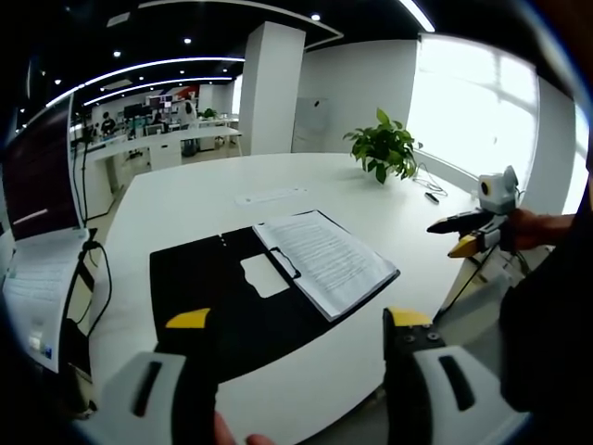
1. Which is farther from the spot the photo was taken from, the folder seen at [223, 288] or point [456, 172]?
Point [456, 172].
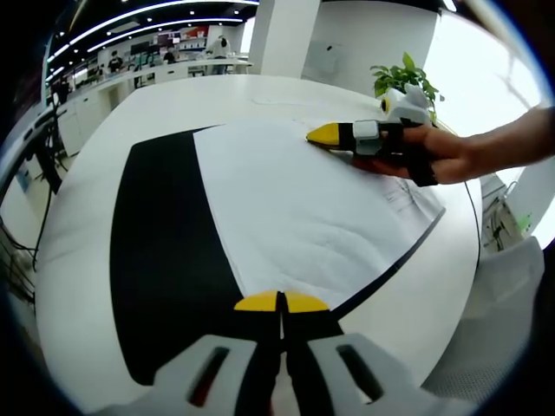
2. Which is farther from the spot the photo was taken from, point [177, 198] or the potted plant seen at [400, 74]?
The potted plant seen at [400, 74].
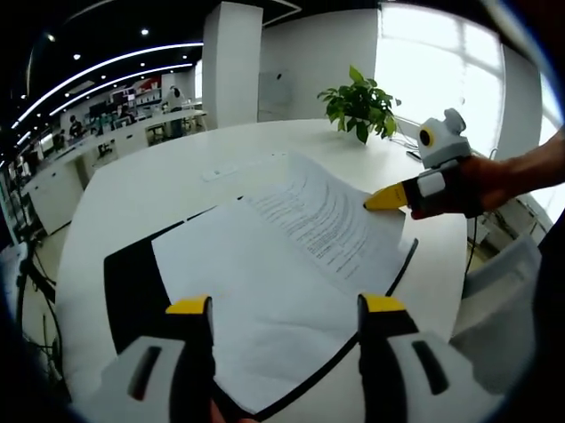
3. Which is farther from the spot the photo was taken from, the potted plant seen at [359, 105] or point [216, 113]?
Point [216, 113].
